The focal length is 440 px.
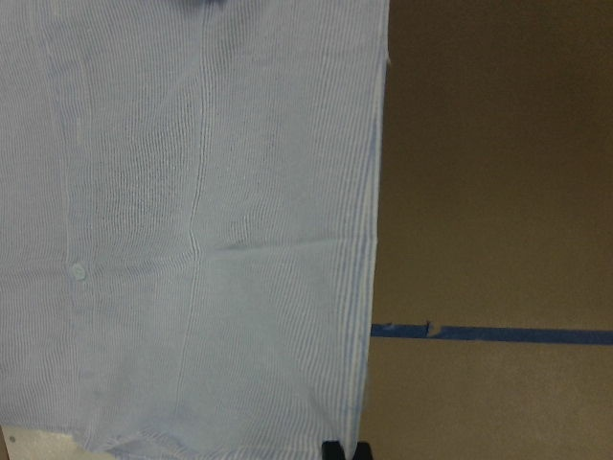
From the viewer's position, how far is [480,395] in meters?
0.308

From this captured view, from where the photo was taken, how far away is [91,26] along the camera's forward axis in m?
0.307

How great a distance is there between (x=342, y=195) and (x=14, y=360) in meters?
0.307

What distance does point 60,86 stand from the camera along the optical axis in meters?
0.324

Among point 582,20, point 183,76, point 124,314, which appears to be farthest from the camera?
point 124,314

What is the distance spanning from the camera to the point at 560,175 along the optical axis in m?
0.270

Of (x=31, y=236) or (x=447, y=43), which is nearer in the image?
(x=447, y=43)

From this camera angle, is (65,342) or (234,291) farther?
(65,342)

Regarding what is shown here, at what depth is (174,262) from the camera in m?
0.317

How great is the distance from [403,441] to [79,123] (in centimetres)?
33.7

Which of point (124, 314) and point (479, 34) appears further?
point (124, 314)

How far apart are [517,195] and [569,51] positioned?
3.45 inches

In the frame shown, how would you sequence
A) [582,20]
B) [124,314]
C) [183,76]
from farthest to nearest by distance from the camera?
[124,314]
[183,76]
[582,20]

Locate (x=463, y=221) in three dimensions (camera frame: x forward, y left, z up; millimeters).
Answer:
(290, -101, 4)

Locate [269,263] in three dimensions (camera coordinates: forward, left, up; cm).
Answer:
(28.4, 2.4, -2.2)

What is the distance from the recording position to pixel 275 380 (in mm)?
259

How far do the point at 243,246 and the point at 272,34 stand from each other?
0.136m

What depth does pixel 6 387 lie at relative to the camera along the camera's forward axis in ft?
1.198

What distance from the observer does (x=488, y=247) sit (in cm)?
28.9

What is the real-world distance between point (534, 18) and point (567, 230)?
0.420ft

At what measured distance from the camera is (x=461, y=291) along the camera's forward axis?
29.9 cm

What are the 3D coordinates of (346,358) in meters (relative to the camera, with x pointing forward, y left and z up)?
(0.206, -0.018, -0.060)

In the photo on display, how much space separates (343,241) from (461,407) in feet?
0.514
